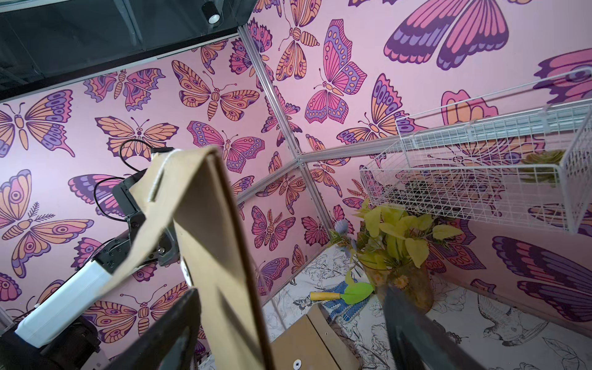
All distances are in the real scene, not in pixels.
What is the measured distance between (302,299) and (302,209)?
36.3cm

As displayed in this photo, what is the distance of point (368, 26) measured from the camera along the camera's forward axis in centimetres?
46.6

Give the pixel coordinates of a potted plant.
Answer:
[397,243]

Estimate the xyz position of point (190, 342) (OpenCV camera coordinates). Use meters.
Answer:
(-0.042, 0.063, 0.087)

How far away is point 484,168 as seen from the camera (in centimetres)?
40.7

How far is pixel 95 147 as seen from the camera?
65.2 cm

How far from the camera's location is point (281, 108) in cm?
89.5

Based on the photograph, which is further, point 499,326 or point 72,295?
point 499,326

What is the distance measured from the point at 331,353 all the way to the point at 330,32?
78.4 centimetres

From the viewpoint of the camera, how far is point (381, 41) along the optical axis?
1.501 ft

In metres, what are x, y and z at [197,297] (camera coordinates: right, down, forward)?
(-0.042, 0.049, 0.093)

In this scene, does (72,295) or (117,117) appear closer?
(72,295)

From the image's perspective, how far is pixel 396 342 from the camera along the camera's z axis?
8.5 cm

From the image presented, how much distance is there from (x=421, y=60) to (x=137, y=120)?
830 mm

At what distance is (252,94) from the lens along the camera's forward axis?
2.866 feet

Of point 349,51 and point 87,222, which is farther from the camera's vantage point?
point 87,222

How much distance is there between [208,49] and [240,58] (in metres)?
0.124

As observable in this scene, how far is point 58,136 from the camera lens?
2.011 ft
